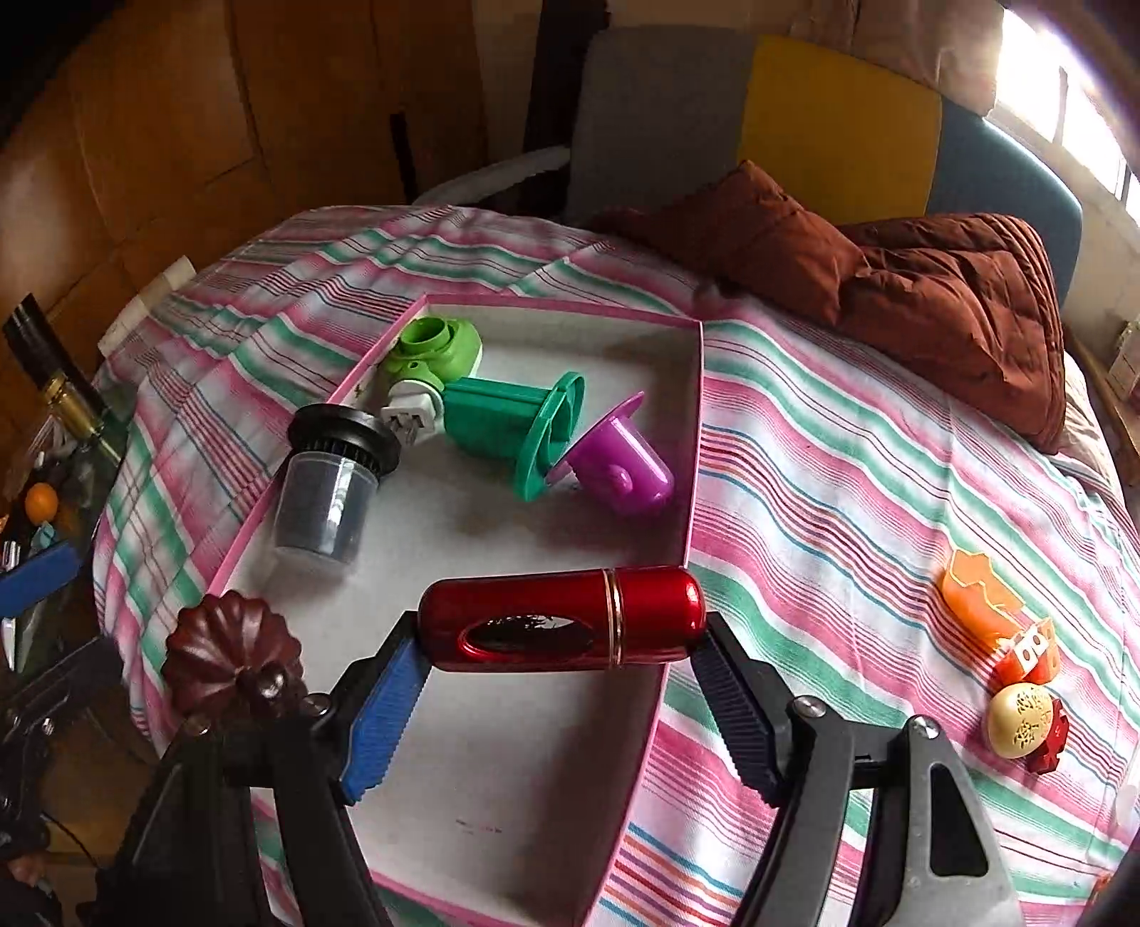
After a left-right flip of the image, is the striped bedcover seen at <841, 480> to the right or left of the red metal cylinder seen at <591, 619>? left
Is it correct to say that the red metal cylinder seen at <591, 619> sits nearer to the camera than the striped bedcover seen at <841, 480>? yes
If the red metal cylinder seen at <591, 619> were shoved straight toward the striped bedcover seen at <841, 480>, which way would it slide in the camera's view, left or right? right
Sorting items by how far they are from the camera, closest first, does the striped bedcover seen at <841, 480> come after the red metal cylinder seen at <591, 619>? yes
